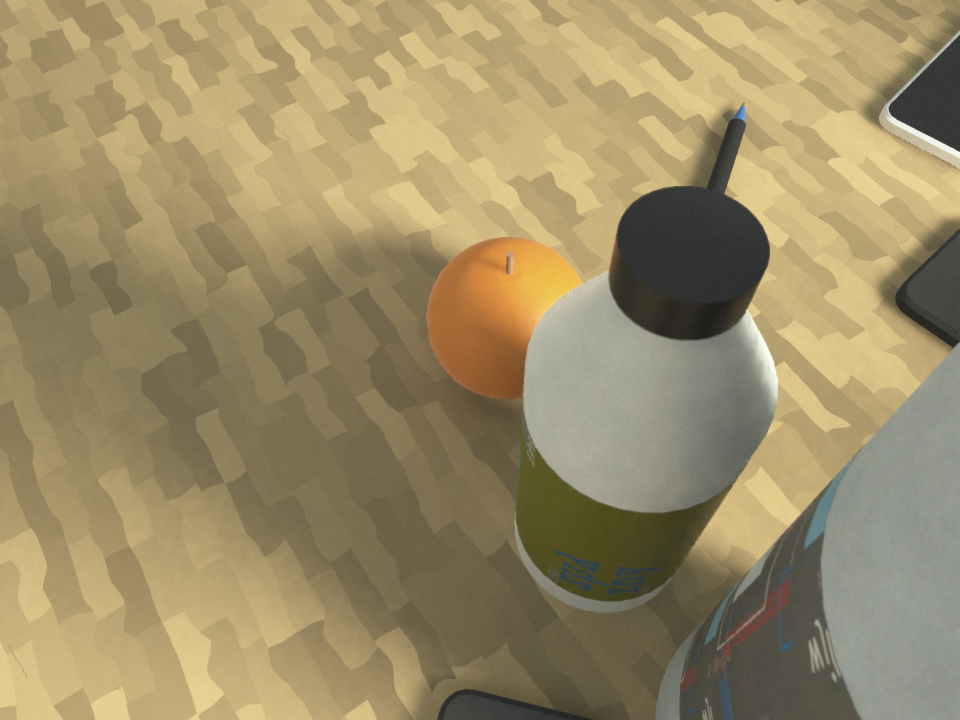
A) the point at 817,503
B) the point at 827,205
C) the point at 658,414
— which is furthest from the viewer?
the point at 827,205

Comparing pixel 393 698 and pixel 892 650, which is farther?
pixel 393 698

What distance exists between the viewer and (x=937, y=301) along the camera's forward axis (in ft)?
1.107

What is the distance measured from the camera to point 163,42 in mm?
449

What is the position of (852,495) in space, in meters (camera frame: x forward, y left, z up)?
(0.125, -0.059, -0.021)

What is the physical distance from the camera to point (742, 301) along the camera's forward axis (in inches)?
6.03

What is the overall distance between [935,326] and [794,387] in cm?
6.8

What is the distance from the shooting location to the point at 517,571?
0.287 metres

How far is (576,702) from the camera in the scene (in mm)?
264

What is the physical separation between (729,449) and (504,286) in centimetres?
12.1

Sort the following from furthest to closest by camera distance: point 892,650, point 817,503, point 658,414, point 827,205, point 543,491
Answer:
1. point 827,205
2. point 543,491
3. point 658,414
4. point 817,503
5. point 892,650

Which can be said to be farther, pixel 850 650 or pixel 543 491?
pixel 543 491

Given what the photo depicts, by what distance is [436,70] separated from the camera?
0.433 metres

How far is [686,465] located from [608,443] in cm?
1.8

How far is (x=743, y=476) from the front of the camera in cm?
30.6

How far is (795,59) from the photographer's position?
43.4cm

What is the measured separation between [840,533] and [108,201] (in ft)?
1.205

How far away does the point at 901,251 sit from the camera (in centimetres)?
36.2

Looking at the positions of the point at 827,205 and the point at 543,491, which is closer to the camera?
the point at 543,491

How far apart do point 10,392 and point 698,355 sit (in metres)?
0.291

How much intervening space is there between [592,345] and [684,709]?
11.3 centimetres

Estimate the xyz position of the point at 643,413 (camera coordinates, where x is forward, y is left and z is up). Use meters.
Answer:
(0.174, -0.036, -0.012)

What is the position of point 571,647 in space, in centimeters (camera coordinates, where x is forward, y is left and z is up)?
(27.3, -3.2, -9.9)
